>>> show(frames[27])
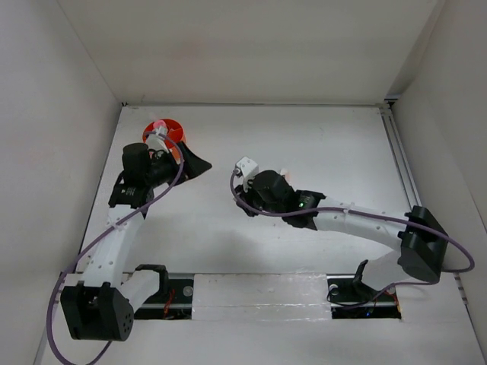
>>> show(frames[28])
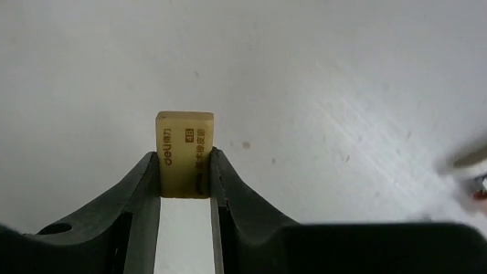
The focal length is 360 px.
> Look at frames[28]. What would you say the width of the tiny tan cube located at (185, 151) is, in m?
About 0.021m
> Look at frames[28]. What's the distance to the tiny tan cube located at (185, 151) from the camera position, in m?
About 0.138m
